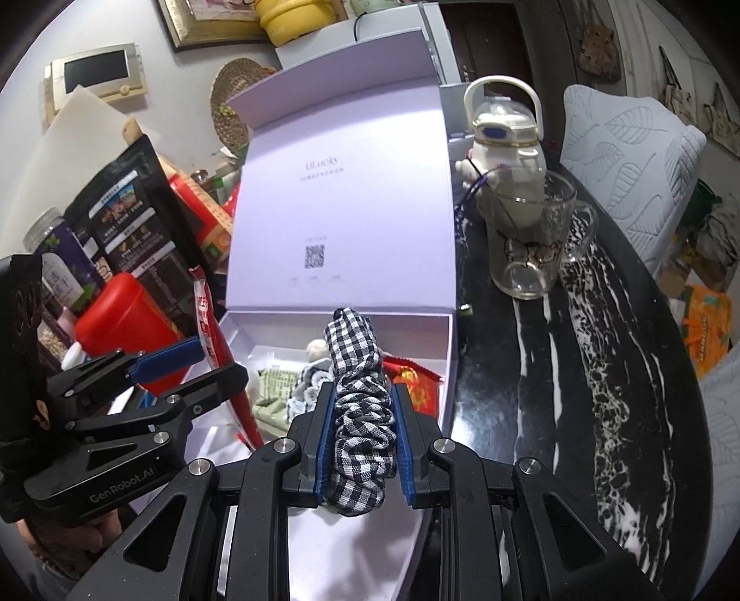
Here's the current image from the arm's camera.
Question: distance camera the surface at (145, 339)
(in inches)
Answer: Around 8.9 inches.

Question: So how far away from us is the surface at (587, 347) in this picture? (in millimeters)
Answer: The surface at (587, 347) sits about 191 millimeters away.

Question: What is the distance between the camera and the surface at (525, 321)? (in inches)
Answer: Maybe 9.1 inches.

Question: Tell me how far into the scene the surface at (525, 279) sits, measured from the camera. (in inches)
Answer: 9.0 inches or so.

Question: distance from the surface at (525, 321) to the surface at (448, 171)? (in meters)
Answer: Just about 0.149 meters.

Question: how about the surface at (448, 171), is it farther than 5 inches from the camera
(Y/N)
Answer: Y

